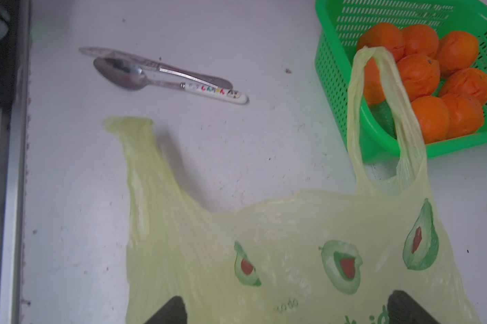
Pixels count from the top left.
up or down, gripper frame, gripper line to the green basket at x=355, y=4, how far
Give it in centimetres. Tell me briefly. About 15.1 cm up.
If we only count the gripper's forward direction, how far is the green basket from the fingertips (centimetres)? Tell me briefly. 36.6 cm along the approach axis.
Operator question: is the green basket to the gripper's left in this view? Write 1 for yes and 0 for no. 0
